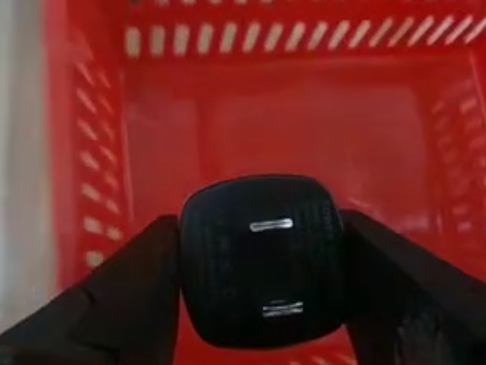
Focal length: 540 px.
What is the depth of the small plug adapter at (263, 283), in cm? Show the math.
True size ≈ 3.0 cm
Opposite edges: (258, 175), (267, 348)
Apparent size = √((267 − 258)² + (348 − 175)²) = 173 px
Depth = focal length × true size ÷ apparent size = 540 × 3.0 ÷ 173 = 9.4 cm
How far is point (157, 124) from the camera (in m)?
0.164
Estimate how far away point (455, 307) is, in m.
0.066
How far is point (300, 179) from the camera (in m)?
0.101
